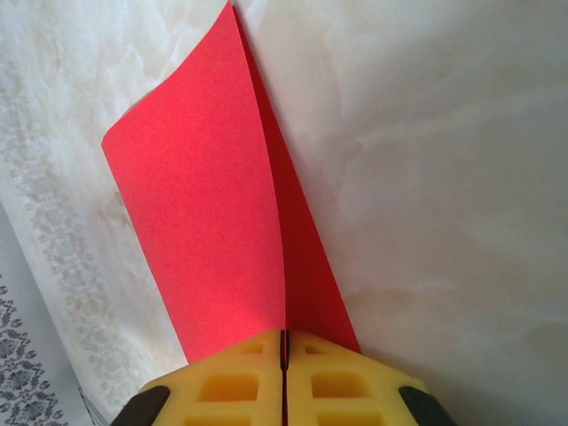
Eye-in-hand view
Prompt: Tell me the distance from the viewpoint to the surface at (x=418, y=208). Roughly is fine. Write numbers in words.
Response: Six centimetres

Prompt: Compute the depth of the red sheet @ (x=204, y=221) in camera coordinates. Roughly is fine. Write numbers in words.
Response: Eleven centimetres

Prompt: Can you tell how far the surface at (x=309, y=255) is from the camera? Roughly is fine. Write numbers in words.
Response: Eight centimetres

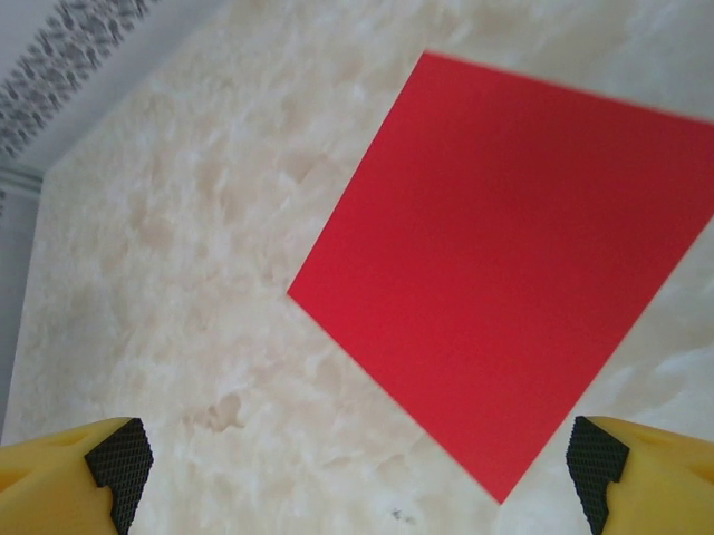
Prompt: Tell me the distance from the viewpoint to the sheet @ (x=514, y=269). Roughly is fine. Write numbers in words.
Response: Twenty-two centimetres

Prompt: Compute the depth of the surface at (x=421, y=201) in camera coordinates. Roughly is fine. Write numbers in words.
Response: Twenty-six centimetres

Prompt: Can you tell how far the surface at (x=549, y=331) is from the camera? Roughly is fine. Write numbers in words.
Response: Twenty-one centimetres

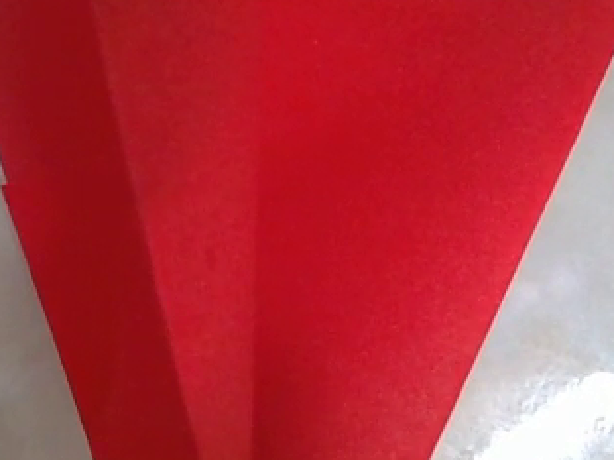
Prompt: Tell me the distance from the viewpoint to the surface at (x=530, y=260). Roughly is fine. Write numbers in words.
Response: Eleven centimetres

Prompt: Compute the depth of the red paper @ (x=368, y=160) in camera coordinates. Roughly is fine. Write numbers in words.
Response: Eleven centimetres

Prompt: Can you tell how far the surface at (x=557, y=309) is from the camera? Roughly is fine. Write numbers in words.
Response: Twelve centimetres

